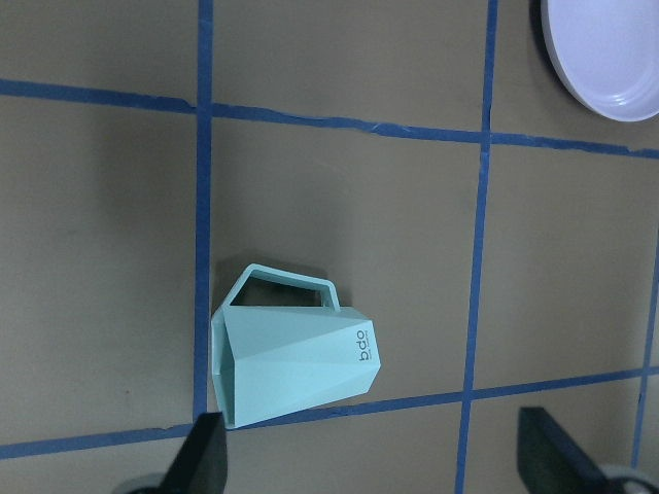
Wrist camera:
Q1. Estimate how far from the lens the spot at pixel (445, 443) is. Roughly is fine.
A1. about 18 inches

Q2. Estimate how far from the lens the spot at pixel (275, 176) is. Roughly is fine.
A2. about 14 inches

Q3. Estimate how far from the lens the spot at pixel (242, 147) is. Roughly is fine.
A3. about 14 inches

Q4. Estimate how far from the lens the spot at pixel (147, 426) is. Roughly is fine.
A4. about 14 inches

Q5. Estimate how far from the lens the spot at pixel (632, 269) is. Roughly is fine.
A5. about 20 inches

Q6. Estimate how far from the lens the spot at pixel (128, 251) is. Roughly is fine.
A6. about 13 inches

